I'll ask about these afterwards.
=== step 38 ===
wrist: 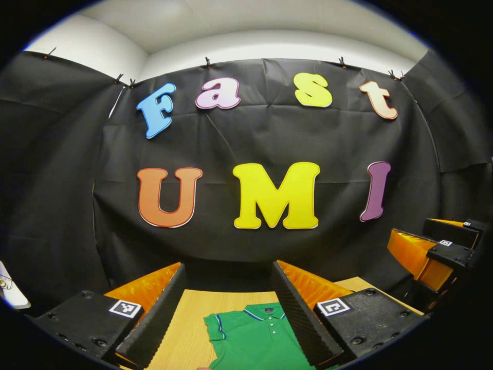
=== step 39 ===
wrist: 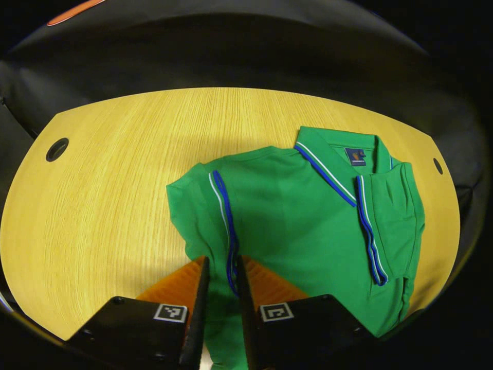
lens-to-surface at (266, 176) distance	180 mm
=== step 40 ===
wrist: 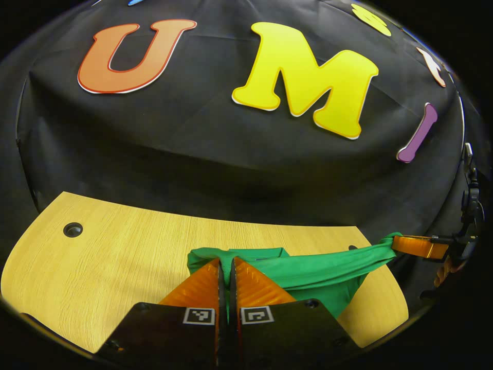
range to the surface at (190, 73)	207 mm
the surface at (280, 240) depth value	406 mm
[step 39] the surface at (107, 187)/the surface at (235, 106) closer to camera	the surface at (107, 187)
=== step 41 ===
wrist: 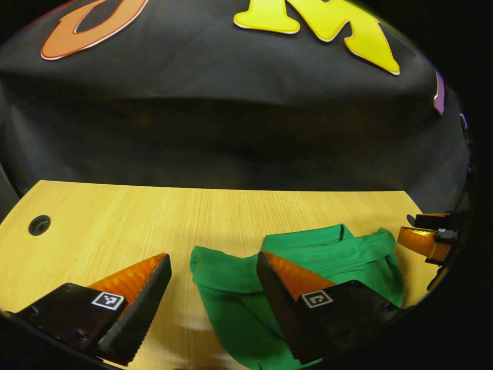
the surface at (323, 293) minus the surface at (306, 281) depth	-24 mm
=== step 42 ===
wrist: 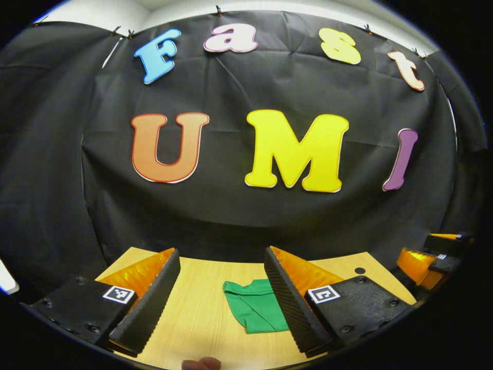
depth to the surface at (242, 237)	499 mm
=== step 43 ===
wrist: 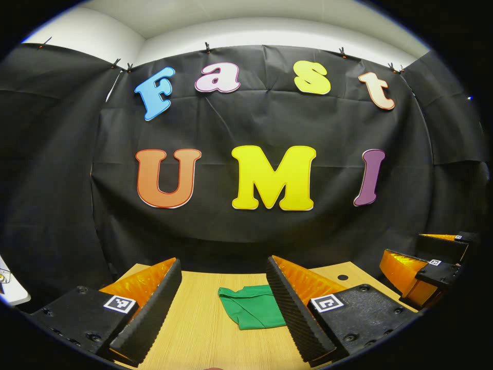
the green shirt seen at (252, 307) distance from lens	370 mm
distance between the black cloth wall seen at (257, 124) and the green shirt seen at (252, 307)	709 mm
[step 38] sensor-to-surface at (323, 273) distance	593 mm
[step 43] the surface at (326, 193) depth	607 mm
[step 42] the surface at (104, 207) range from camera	438 mm
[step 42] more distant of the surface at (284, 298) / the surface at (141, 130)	the surface at (141, 130)
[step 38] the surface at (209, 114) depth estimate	600 mm
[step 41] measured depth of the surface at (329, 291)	66 mm
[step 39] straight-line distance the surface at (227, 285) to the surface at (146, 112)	293 mm
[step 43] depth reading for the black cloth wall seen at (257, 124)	581 mm
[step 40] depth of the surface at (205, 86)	227 mm
